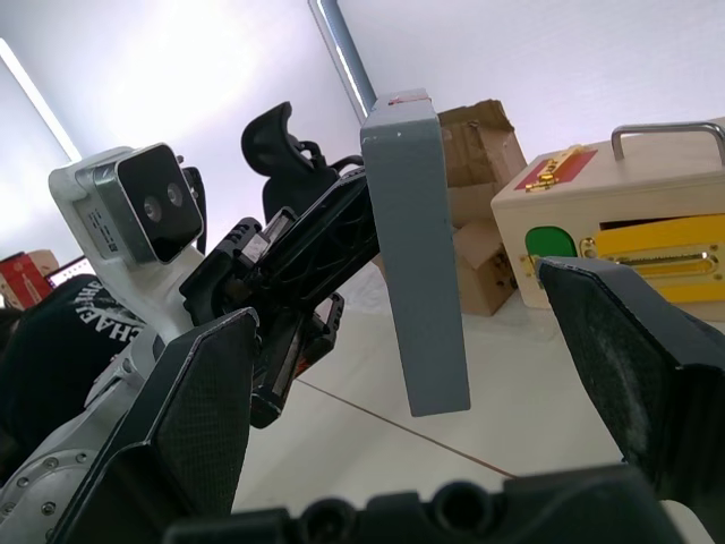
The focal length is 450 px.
The depth of point [354, 271] is 159 mm.
Between point [651, 261] and point [538, 186], the one that comes first in depth is point [651, 261].
Of point [416, 312] and point [707, 346], the one nearer the lens is point [707, 346].
Between point [374, 127] and point [73, 197], the nearer to the camera turns out to be point [374, 127].
The straight-line distance between point [538, 186] and point [354, 271] is 326 mm.
Point [416, 312] lies at a distance from point [374, 127] of about 43 mm.
A straight line from point [707, 346] to point [73, 197] would be 171 mm long.
